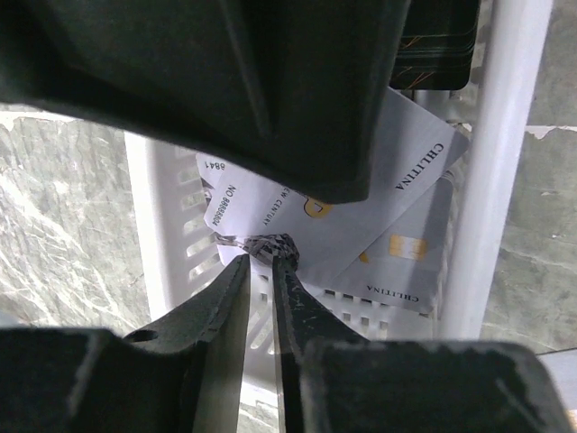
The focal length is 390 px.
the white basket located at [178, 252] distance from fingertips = 3.2 centimetres
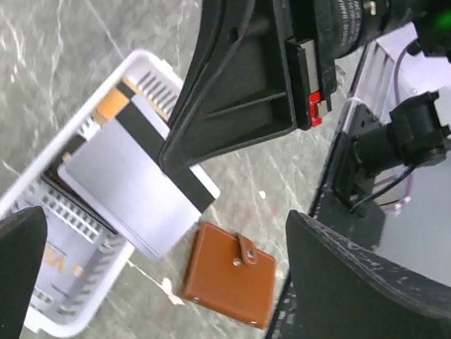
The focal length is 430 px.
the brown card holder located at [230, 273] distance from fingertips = 31.0 centimetres
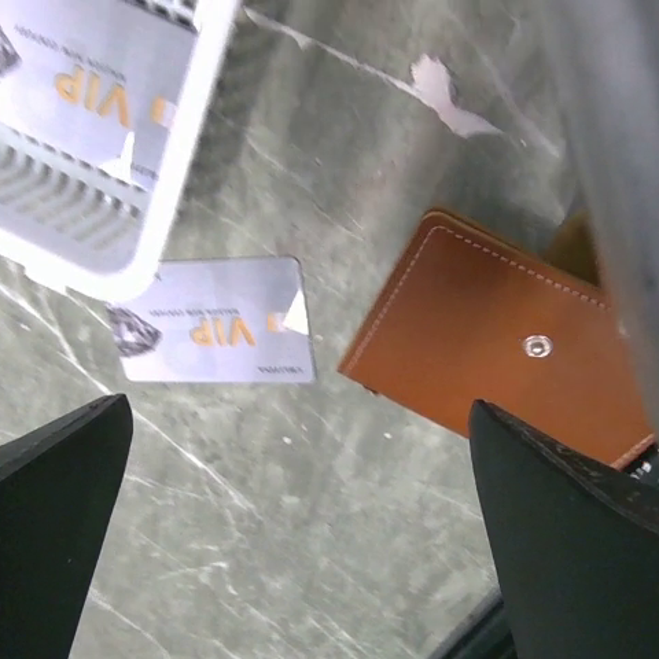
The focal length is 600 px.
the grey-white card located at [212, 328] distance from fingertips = 10.0 centimetres
